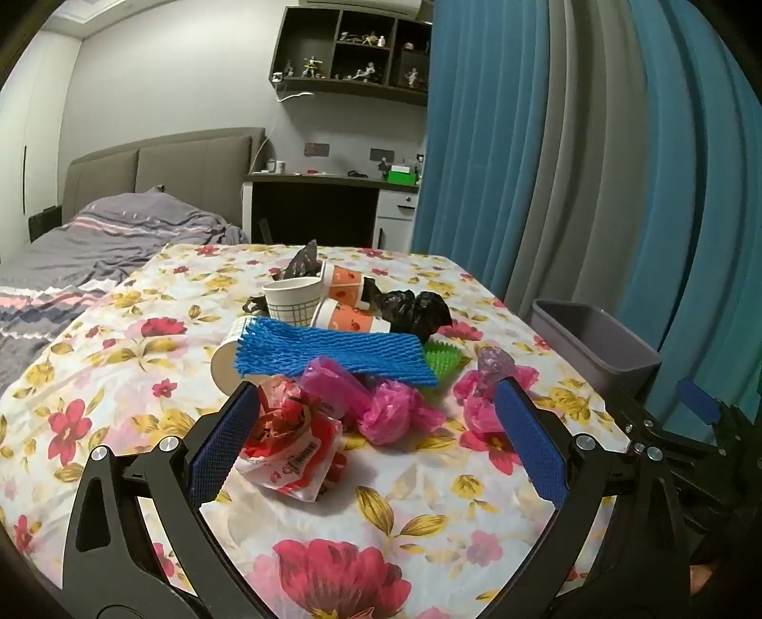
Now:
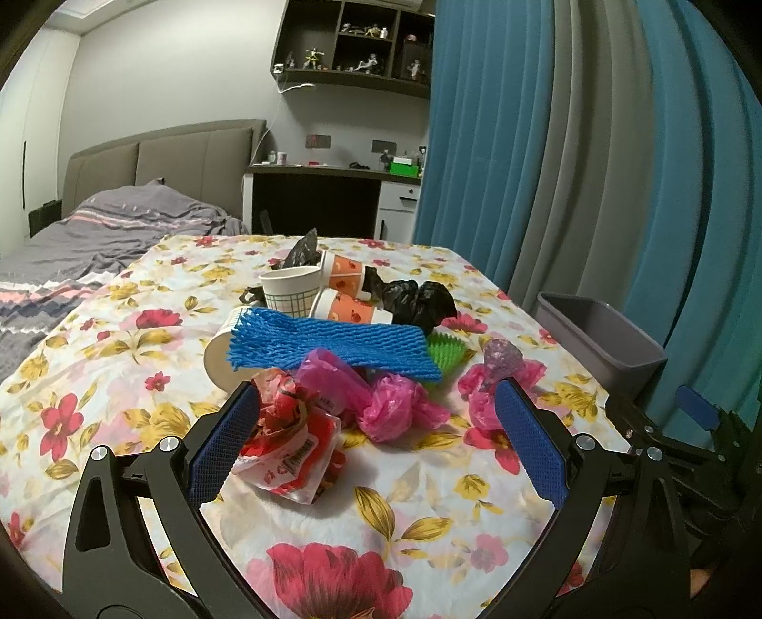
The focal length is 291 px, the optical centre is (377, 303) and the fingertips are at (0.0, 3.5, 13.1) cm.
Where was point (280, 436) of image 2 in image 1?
[286, 439]
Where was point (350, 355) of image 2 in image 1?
[351, 363]
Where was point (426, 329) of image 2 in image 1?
[422, 337]
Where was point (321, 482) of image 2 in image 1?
[324, 482]
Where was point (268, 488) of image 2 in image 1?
[274, 487]
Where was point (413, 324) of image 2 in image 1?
[410, 332]
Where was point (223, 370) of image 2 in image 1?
[230, 377]
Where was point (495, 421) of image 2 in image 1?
[493, 423]
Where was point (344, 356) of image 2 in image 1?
[344, 364]
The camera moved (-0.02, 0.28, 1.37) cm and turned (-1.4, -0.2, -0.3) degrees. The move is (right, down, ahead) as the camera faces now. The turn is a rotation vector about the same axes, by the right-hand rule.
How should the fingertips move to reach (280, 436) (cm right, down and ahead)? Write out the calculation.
Match in image 1: (286, 439)
Lens distortion: too large to triangulate
Estimated depth ≈ 14.6 cm
Right of the camera ≈ -5.5 cm
Down from the camera ≈ 7.6 cm
Offset = (right, down, depth) - fingertips = (-5.5, 7.6, 14.6) - (0.0, 3.5, 13.1) = (-5.5, 4.1, 1.5) cm
Between the fingers? no
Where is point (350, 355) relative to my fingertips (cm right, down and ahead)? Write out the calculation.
Match in image 1: (351, 363)
Lens distortion: small
With the camera's turn undone = (351, 363) rotated by (1.4, 0.2, 0.3) degrees = (352, 355)
Parallax in x = 352 - 350 = 2 px, too small to triangulate
Estimated depth ≈ 22.4 cm
Right of the camera = (x - centre x) × depth / focal length = (350 - 377) × 22.4 / 291 = -2.1 cm
Down from the camera = (y - centre y) × depth / focal length = (355 - 303) × 22.4 / 291 = 4.0 cm
Offset = (right, down, depth) - fingertips = (-2.1, 4.0, 22.4) - (0.0, 3.5, 13.1) = (-2.1, 0.5, 9.3) cm
Between the fingers? no
